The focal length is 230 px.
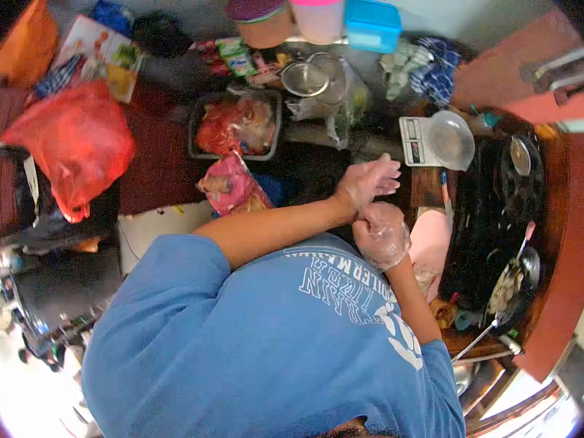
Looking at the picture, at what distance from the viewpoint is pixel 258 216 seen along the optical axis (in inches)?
14.82

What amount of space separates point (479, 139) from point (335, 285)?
65.1 centimetres

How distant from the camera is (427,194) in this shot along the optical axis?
24.25 inches

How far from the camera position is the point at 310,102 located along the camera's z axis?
0.742m

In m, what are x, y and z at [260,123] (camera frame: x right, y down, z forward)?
(-0.122, -0.375, 0.823)

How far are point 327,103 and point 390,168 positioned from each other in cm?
45.7

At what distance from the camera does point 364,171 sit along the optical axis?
360mm

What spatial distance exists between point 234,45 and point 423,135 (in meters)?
0.611

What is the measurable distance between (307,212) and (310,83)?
1.809ft

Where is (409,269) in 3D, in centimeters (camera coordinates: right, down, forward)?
(20.9, 8.9, 35.4)

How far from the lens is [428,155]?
56.8 cm

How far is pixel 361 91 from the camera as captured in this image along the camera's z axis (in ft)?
2.419

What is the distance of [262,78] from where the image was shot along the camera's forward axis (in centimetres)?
69.2

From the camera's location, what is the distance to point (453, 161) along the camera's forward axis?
21.36 inches

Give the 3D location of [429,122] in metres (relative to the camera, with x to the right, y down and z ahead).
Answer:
(0.413, -0.293, 0.539)

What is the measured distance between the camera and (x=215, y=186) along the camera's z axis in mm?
895

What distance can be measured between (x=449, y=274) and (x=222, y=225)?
715 mm
